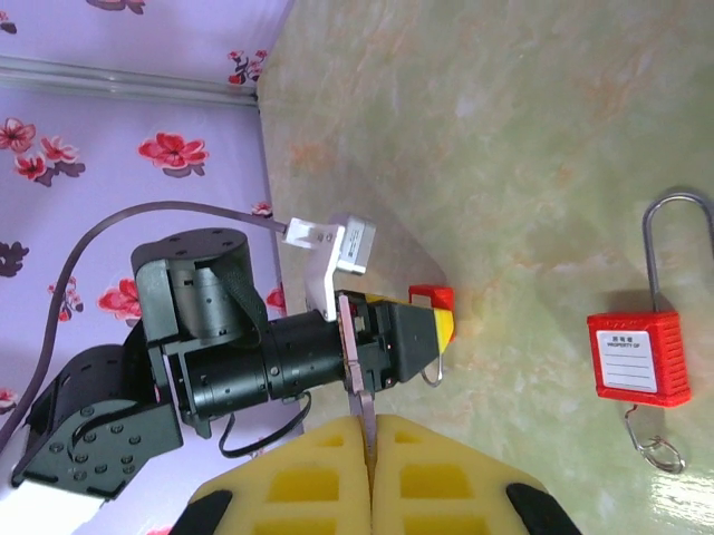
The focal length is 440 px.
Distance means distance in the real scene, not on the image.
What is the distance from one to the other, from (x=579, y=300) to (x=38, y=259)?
756 mm

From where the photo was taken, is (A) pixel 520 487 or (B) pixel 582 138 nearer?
(A) pixel 520 487

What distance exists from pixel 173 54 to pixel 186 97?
0.092 metres

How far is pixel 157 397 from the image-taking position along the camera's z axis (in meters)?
0.258

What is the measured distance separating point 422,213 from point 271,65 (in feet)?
1.547

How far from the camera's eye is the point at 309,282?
0.338 metres

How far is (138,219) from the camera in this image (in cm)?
74.8

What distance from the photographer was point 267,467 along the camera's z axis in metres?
0.070

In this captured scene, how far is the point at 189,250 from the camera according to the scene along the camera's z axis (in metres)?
0.254

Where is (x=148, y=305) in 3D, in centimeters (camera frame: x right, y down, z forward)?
(-12.1, 2.2, 24.9)

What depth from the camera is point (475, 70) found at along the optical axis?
0.324m

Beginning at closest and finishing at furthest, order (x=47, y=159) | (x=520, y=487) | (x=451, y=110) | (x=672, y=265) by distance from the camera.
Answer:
1. (x=520, y=487)
2. (x=672, y=265)
3. (x=451, y=110)
4. (x=47, y=159)

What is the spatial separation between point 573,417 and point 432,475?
0.804 ft

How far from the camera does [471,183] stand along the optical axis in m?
0.337

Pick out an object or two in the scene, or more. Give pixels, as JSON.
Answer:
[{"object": "key", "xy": [357, 373]}]

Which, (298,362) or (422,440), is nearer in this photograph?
(422,440)

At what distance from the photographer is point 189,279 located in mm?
243

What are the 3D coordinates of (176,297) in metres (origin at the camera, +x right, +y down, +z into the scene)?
(-0.105, 0.017, 0.249)
